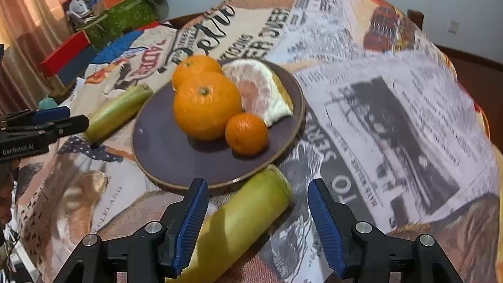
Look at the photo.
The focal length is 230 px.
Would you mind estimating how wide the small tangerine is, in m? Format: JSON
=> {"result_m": 0.035}
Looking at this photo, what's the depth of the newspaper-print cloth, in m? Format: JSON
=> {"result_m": 0.216}
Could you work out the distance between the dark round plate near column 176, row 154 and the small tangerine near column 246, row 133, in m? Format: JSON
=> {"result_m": 0.085}
